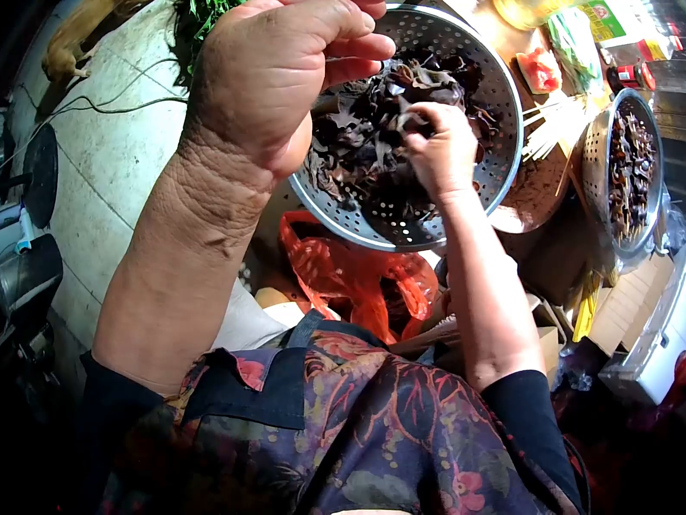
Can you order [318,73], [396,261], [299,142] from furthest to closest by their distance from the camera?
[396,261] → [299,142] → [318,73]

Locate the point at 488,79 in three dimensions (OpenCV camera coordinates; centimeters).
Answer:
(20.9, -26.0, 27.8)

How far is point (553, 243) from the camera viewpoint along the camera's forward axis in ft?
2.116

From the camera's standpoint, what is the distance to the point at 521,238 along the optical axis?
689 mm

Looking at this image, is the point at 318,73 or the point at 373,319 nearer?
the point at 318,73

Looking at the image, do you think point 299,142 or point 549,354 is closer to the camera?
point 299,142

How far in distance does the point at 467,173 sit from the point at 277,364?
277mm

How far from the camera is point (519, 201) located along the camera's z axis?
58.2cm

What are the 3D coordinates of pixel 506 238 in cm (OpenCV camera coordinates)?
(49.4, -5.5, 68.7)

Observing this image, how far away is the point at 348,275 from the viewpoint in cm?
48.1

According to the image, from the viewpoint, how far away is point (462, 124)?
0.253 metres

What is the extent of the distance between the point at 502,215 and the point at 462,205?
379 mm

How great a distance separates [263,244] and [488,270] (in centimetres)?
48.7

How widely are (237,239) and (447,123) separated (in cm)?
25.1

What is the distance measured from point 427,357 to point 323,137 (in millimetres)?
322

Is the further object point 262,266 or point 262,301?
point 262,266

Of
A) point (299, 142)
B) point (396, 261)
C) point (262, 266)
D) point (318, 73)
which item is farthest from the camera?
point (262, 266)

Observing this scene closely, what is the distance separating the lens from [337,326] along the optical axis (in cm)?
43.6

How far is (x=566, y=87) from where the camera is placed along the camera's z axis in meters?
0.295

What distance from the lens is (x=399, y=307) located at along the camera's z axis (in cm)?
61.3

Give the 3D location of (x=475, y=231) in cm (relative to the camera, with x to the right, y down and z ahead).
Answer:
(14.1, -2.8, 25.6)

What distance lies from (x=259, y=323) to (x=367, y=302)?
0.229 metres

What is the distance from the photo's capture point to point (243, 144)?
86 millimetres
